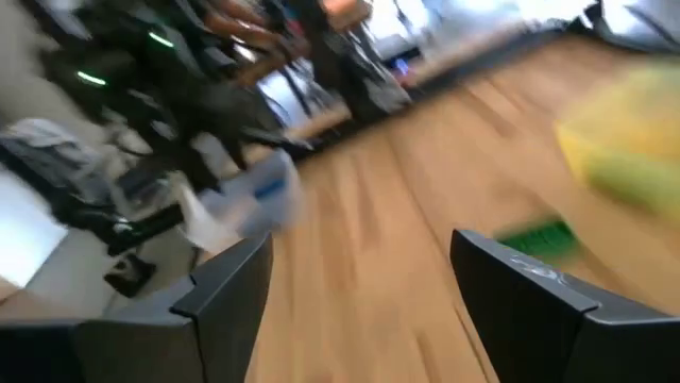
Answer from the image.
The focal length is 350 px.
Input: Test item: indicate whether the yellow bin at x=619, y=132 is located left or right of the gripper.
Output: The answer is right.
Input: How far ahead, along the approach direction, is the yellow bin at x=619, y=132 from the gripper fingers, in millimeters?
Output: Approx. 273 millimeters.
